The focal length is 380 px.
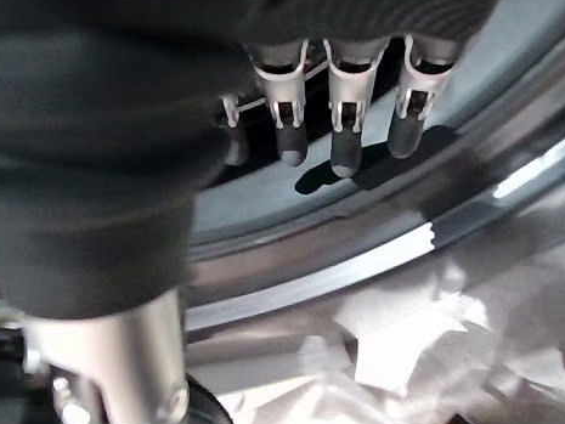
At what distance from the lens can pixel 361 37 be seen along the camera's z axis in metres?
0.067

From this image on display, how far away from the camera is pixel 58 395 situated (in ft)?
0.229

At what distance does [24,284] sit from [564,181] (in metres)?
0.211

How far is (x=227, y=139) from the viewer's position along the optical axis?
0.064 meters

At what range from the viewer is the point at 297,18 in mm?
61

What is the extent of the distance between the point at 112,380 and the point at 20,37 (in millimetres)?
55

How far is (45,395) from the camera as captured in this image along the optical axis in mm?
123

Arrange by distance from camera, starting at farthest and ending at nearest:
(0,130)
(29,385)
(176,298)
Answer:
(29,385), (176,298), (0,130)

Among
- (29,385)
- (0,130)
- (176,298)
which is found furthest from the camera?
(29,385)

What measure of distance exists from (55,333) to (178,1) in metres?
0.053

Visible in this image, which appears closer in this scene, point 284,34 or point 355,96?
point 284,34

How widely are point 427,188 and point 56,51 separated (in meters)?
0.170

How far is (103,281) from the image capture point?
0.059 metres

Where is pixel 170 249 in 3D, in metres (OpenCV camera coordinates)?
(-0.018, 0.006, 0.064)

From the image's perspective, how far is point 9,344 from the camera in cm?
13.3

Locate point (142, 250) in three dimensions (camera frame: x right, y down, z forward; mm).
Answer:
(-22, 6, 60)

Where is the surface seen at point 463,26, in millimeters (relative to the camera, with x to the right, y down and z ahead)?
(31, -32, 70)

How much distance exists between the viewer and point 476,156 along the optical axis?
0.176 m

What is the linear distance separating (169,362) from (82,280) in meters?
0.025

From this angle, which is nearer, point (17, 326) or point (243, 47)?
point (243, 47)

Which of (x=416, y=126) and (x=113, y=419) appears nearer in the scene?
(x=113, y=419)

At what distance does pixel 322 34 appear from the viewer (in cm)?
6.6

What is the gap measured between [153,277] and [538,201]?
0.196 metres
